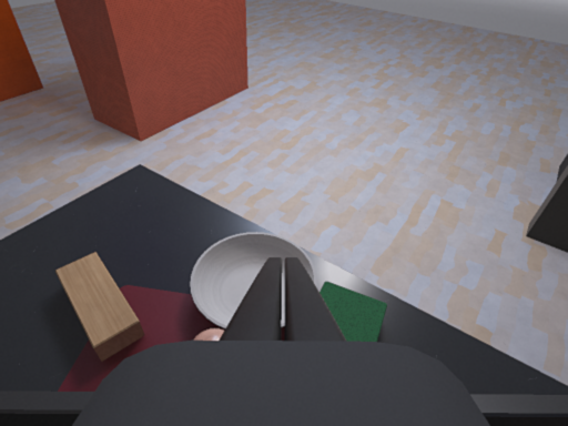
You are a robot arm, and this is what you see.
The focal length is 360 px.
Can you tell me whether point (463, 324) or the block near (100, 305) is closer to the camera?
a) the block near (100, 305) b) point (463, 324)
a
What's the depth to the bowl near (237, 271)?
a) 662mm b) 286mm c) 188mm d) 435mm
d
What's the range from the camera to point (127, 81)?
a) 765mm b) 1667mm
b
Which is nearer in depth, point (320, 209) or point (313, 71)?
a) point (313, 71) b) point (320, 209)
b
